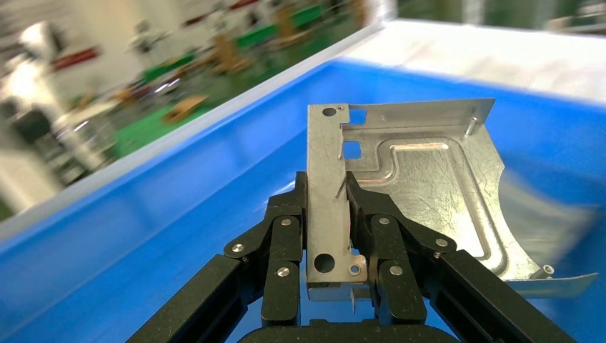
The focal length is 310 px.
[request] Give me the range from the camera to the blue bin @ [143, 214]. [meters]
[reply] I'd say 0.319 meters.
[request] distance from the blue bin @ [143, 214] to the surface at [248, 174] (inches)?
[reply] roughly 4.9 inches
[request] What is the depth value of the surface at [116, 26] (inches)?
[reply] It's 128.5 inches away.
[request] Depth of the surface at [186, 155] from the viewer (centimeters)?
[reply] Roughly 33.2 centimeters.
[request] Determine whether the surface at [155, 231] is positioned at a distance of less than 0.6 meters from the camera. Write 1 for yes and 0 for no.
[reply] 1
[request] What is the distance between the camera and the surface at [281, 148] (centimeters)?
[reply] Its depth is about 41.7 centimeters.
